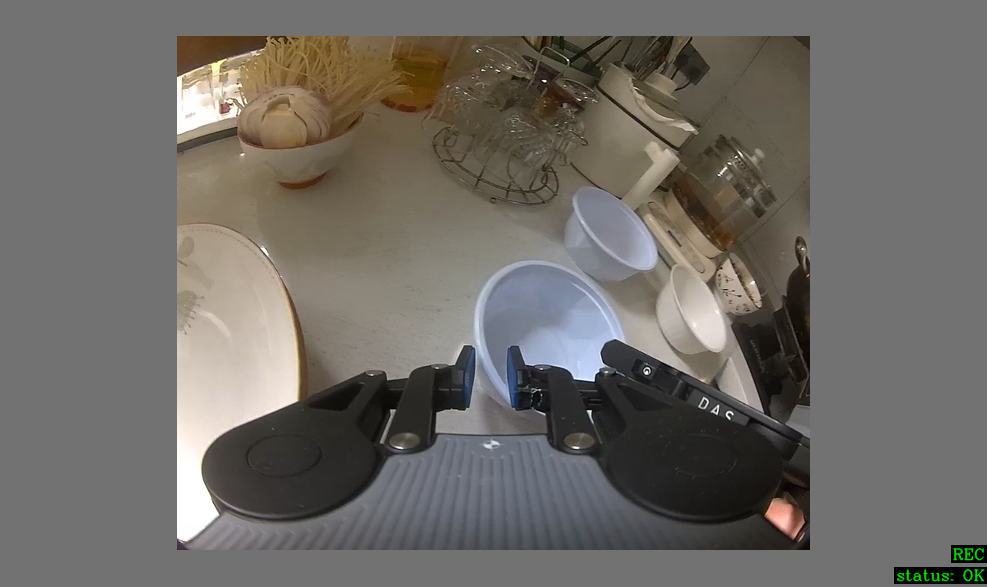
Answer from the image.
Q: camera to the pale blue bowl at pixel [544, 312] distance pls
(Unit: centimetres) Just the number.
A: 23.0
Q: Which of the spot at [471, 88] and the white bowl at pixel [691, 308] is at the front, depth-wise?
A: spot at [471, 88]
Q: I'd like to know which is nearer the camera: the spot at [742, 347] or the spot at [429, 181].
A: spot at [429, 181]
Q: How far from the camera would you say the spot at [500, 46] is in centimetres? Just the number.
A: 34.4
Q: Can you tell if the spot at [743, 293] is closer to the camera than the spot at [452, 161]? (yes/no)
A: No
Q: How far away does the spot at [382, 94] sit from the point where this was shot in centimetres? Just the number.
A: 21.2
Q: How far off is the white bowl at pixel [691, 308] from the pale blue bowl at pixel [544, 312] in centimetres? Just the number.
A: 24.4
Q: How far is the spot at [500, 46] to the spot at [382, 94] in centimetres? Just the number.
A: 25.9
